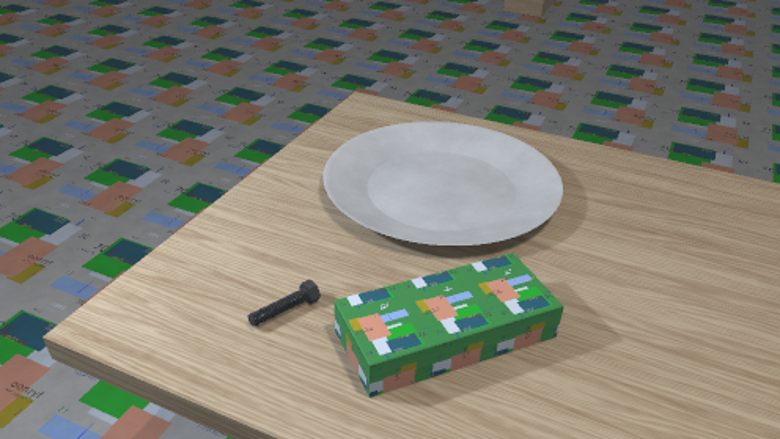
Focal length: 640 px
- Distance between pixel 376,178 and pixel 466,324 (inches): 11.3 inches
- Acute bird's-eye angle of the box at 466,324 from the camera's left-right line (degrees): 24 degrees
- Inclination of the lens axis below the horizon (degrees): 34 degrees
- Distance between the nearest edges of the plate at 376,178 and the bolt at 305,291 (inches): 3.6 inches
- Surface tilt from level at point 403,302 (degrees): 0 degrees
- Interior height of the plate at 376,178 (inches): 0.7 inches
